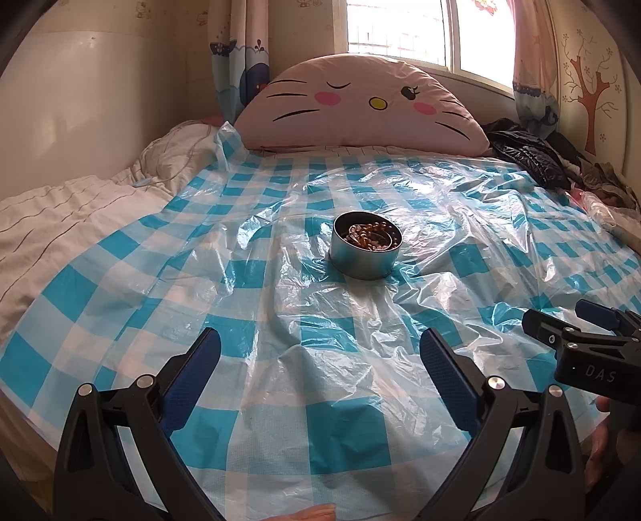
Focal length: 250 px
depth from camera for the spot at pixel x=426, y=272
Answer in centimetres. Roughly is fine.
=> 33 centimetres, roughly.
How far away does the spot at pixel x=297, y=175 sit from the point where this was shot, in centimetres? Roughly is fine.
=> It's roughly 70 centimetres from the lens.
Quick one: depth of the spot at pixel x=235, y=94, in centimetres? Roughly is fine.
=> The spot at pixel x=235, y=94 sits about 78 centimetres away.
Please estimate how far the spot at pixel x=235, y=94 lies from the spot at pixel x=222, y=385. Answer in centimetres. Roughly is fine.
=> Best guess: 101 centimetres.
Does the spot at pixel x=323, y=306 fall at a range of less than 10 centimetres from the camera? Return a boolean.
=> false
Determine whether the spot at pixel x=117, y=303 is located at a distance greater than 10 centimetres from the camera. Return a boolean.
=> true
